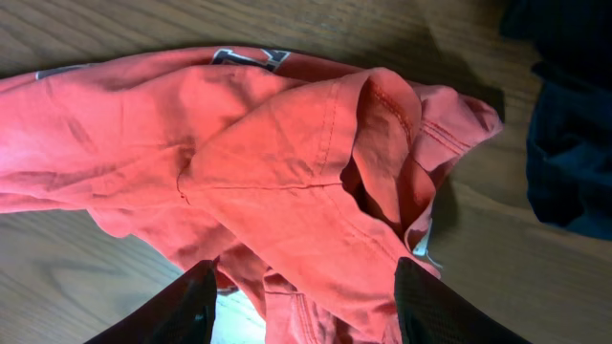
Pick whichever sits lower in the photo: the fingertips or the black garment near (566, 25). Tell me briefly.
In the photo, the fingertips appear lower than the black garment near (566, 25).

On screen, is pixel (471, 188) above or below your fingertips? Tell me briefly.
In the photo, pixel (471, 188) is above the fingertips.

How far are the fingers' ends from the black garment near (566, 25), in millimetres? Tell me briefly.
It measures 181 millimetres.

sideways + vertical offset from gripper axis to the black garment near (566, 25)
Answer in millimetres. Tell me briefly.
Go 131 millimetres to the right and 73 millimetres up.

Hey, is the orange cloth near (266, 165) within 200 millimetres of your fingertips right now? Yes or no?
yes

